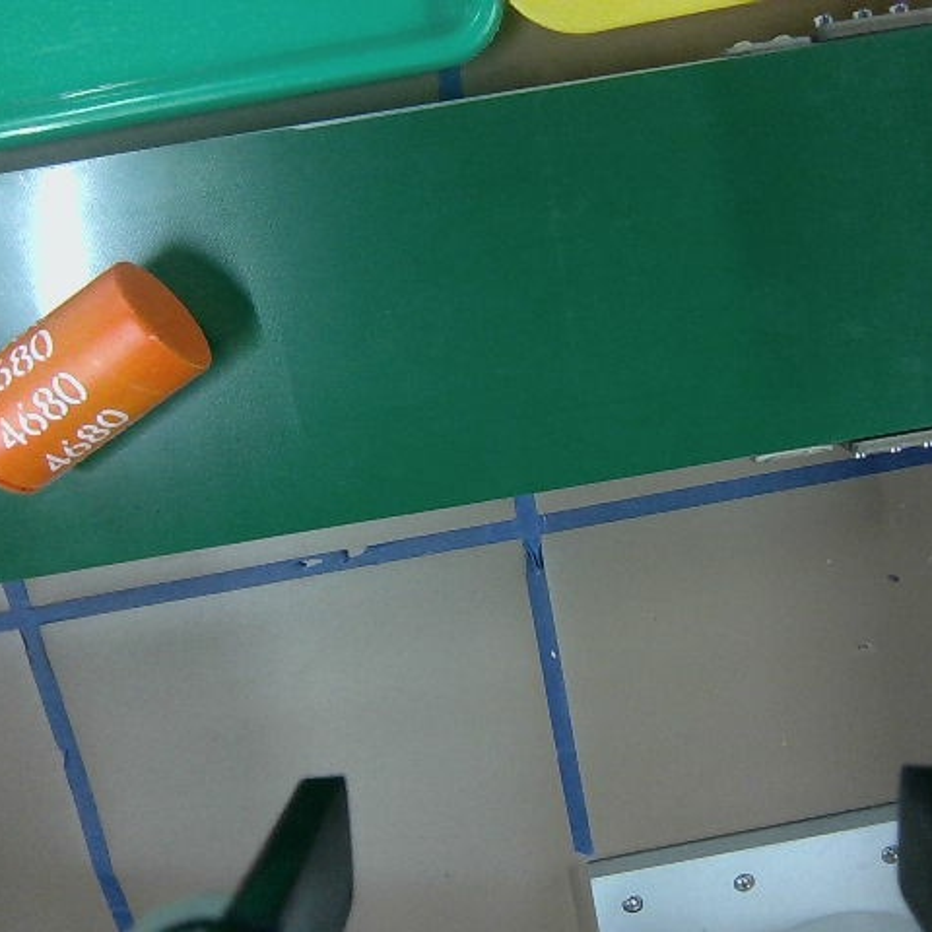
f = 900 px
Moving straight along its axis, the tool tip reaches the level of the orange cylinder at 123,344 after 6 in.
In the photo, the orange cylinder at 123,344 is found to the left of the gripper.
